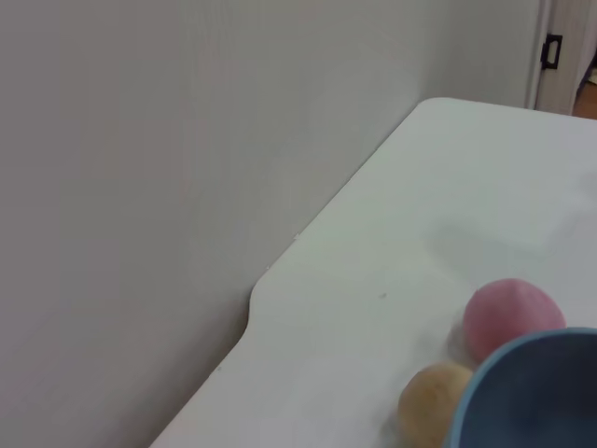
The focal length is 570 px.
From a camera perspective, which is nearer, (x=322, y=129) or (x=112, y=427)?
(x=112, y=427)

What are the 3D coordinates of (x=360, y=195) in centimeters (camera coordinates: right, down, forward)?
(6.5, -3.0, 54.4)

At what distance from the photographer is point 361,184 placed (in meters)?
0.560

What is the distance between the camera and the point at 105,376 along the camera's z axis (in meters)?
0.345

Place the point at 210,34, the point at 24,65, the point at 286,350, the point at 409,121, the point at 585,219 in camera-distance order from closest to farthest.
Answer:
the point at 24,65, the point at 210,34, the point at 286,350, the point at 585,219, the point at 409,121

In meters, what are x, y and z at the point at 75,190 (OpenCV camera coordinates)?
(-0.110, -0.018, 0.290)

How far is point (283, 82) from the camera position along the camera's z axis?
0.424 m

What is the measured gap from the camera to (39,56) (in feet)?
0.835

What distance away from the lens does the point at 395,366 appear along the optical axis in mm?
384

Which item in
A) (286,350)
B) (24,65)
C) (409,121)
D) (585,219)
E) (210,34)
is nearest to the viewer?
(24,65)

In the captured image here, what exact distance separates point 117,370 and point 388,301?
0.200m

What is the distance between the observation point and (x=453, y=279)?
1.451ft

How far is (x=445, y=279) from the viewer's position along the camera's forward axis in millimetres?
443

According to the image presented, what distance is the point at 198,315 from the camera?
1.338ft

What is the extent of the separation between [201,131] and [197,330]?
146 mm

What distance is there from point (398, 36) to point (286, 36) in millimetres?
209

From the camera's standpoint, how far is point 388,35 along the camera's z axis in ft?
1.829

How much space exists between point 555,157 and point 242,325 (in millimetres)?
344

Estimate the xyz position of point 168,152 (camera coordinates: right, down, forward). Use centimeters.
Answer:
(-7.4, -4.4, 34.0)

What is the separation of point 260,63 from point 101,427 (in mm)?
259

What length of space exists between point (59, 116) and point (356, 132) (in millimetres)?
335

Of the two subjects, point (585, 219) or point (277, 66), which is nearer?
point (277, 66)

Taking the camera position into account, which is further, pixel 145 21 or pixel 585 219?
pixel 585 219
